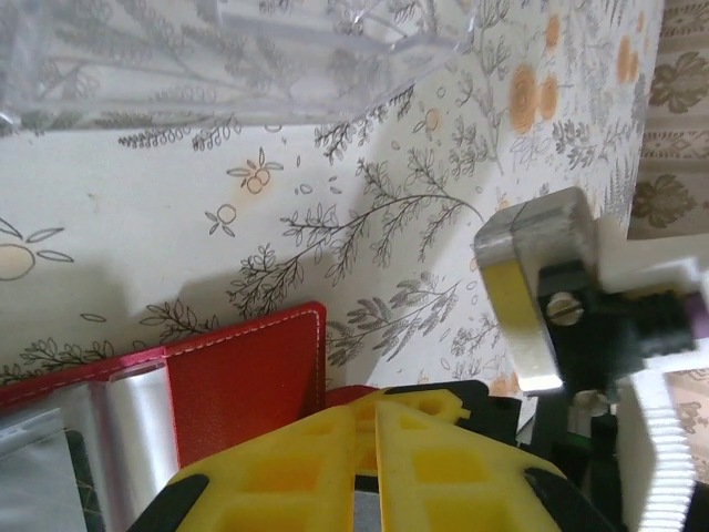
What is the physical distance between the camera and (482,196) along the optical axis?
0.785 feet

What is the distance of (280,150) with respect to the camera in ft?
0.45

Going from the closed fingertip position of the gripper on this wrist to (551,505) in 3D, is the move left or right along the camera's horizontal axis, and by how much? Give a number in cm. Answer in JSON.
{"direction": "right", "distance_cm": 2.3}

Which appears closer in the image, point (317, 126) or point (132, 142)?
point (132, 142)

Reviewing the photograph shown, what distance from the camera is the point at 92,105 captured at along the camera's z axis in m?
0.10

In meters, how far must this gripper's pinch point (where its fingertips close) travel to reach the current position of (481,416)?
0.05

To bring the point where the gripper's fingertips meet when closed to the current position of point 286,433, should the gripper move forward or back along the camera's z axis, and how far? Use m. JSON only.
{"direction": "back", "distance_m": 0.017}

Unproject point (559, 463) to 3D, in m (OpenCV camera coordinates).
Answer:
(0.053, 0.052, 0.113)

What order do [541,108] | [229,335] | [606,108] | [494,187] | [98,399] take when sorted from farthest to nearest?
[606,108]
[541,108]
[494,187]
[229,335]
[98,399]

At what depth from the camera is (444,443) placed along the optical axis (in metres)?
0.07

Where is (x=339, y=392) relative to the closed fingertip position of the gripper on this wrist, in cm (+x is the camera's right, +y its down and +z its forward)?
(-0.9, 1.6, 7.9)

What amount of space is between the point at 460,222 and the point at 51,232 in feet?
0.59

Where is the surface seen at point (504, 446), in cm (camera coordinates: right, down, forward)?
(2.4, 2.9, 7.0)

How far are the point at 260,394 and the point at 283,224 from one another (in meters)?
0.06

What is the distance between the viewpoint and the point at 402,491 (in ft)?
0.19

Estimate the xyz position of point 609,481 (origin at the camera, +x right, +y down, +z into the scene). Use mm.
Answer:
(63, 54, 107)

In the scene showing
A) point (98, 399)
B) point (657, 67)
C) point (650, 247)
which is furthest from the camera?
point (657, 67)

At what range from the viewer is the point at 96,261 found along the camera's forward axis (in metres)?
0.10

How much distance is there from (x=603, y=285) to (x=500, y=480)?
40mm

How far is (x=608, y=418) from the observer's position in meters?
0.12

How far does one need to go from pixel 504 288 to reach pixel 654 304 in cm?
2.5

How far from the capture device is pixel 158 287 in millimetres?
115

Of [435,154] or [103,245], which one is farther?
[435,154]

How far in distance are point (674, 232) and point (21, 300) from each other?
0.66 m

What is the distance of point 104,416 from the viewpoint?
0.10 m

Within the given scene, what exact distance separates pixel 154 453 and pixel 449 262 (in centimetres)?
15.9
